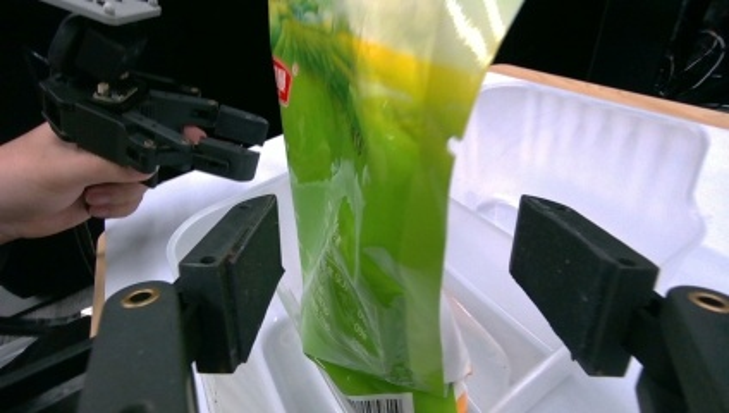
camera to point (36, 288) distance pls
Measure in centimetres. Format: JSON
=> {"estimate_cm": 129.1}
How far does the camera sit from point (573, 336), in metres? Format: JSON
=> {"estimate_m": 0.077}
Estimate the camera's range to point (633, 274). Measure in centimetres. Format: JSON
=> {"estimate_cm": 6.7}
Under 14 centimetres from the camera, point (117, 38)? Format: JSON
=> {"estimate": false}
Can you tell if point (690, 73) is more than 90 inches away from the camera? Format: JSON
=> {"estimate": false}
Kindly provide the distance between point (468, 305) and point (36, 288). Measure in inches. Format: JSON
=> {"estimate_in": 63.6}
